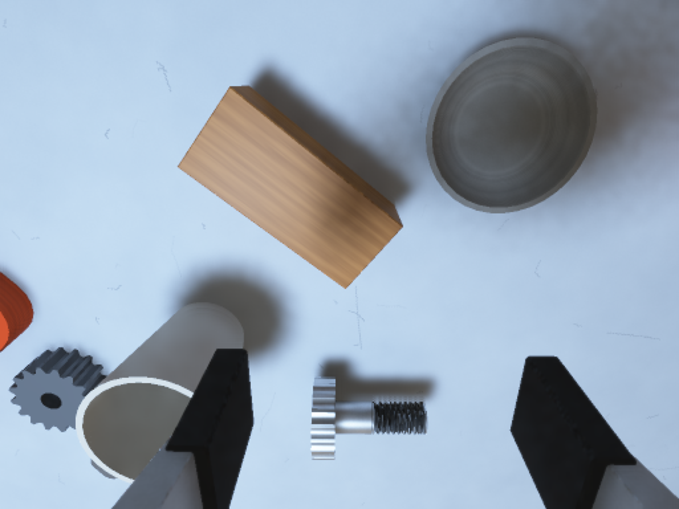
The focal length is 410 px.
the gear at (57, 379) z-depth ... 9.8 inches
farther one between the block at (291, 186) and the bolt at (357, 418) ... The bolt
the cup at (149, 408) depth (from camera) ... 8.8 inches
depth to point (43, 56) ... 7.8 inches
the bowl at (511, 125) distance from the block at (291, 186) ... 4.6 inches
